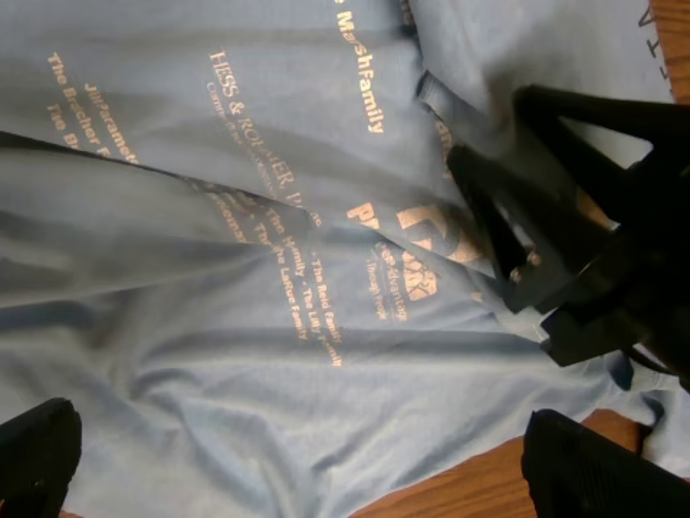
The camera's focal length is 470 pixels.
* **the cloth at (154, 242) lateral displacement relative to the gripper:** left: 7 centimeters
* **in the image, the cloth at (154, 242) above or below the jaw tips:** above
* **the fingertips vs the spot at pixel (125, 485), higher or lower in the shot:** higher
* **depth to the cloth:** 22 centimeters
